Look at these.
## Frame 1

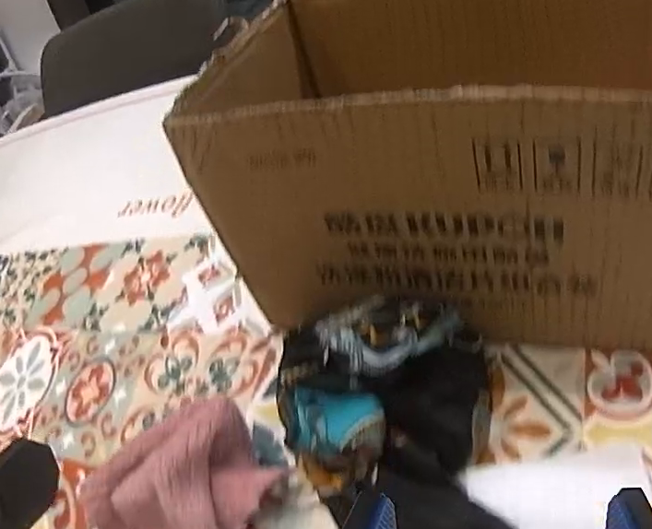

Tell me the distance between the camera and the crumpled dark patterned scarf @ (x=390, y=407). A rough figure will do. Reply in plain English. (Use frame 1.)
Depth: 244 millimetres.

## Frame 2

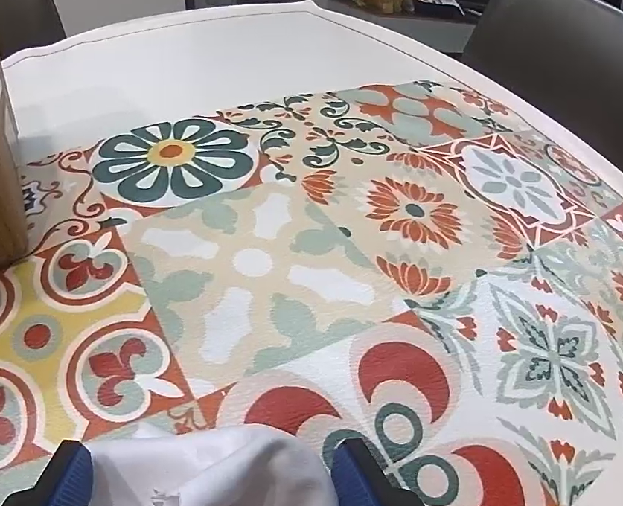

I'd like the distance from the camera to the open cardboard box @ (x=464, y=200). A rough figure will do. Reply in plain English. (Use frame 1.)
I'd estimate 216 millimetres.

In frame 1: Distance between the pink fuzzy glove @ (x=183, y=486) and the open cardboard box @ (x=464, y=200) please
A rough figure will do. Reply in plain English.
~178 millimetres

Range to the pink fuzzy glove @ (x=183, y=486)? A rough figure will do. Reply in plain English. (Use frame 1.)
Close to 248 millimetres.

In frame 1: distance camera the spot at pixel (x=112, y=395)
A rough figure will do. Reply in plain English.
Estimated at 357 millimetres.

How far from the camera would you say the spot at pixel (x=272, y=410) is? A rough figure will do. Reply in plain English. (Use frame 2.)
Somewhere near 140 millimetres.

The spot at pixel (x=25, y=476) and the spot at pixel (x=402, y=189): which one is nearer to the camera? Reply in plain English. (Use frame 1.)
The spot at pixel (x=25, y=476), it seems.

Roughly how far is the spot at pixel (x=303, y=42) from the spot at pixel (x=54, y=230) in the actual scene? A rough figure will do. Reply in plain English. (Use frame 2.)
Around 333 millimetres, point to point.

